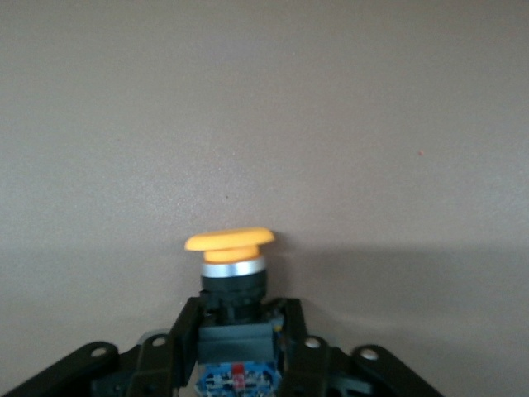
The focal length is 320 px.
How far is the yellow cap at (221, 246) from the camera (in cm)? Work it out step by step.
Real span ≈ 3.5 cm
Edges: (188, 249), (266, 243)
Span in pixels = √((266 − 188)² + (249 − 243)²) = 78 px
Distance = focal length × real span / span in pixels = 320 × 3.5 / 78 = 14.4 cm
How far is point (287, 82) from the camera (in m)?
0.17
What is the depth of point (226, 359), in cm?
13.0
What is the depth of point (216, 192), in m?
0.17
